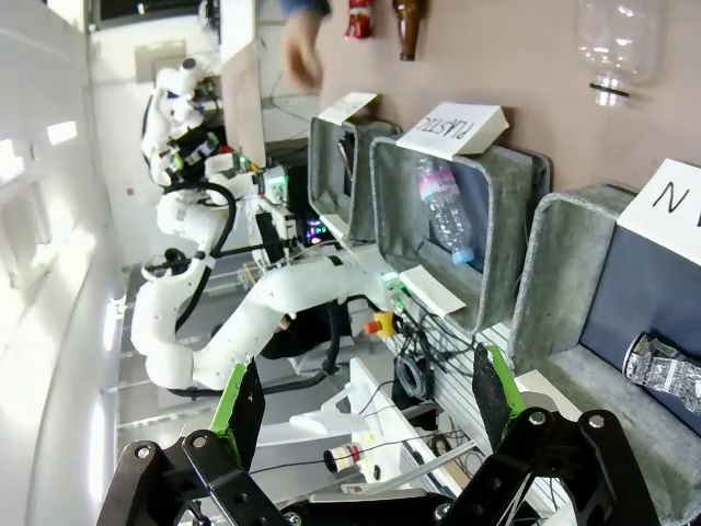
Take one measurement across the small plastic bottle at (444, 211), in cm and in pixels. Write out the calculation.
True size ≈ 5.4 cm
Opposite edges: (429, 217), (462, 204)
Size in pixels = √((462 − 429)² + (217 − 204)²) = 35 px
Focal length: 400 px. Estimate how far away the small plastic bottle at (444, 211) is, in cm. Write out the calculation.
Distance from the camera = focal length × true size ÷ size in pixels = 400 × 5.4 ÷ 35 = 61.7 cm
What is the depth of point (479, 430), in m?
0.902
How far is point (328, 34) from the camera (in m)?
0.877
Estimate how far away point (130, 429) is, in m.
2.946
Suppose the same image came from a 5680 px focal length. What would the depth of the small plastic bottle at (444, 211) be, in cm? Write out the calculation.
Distance from the camera = focal length × true size ÷ size in pixels = 5680 × 5.4 ÷ 35 = 876.3 cm
